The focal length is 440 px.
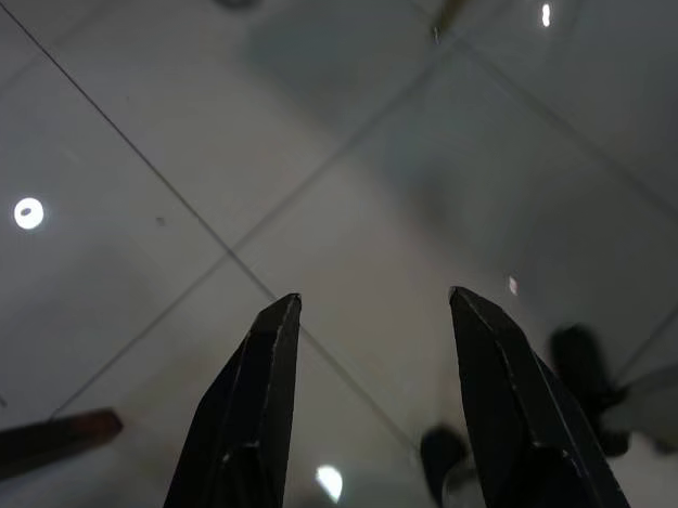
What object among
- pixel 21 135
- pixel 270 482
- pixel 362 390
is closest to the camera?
pixel 270 482

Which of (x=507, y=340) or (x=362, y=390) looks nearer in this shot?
(x=507, y=340)

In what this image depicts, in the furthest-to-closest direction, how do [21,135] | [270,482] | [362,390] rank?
[21,135]
[362,390]
[270,482]

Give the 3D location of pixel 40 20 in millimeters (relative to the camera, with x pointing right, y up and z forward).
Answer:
(-620, 487, 924)

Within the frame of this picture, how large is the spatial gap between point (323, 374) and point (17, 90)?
0.809 meters

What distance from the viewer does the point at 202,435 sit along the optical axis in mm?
70

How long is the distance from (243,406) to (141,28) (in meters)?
1.020

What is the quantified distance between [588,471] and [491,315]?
34mm

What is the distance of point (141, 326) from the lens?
711 mm

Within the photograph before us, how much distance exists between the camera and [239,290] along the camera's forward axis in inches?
27.65

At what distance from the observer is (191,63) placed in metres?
0.859

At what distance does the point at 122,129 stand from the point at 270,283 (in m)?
0.430

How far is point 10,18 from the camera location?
3.071ft

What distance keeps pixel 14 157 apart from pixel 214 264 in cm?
46.4

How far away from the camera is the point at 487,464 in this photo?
82 millimetres

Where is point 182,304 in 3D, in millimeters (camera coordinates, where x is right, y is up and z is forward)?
(-248, -81, 708)

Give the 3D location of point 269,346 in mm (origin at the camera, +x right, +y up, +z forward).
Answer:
(-13, -17, 85)

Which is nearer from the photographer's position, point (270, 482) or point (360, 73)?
point (270, 482)

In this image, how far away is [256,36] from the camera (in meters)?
0.868

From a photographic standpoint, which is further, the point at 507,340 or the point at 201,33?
the point at 201,33

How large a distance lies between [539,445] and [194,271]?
27.87 inches

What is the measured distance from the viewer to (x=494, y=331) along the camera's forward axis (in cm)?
8.5

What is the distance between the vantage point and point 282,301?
0.104m
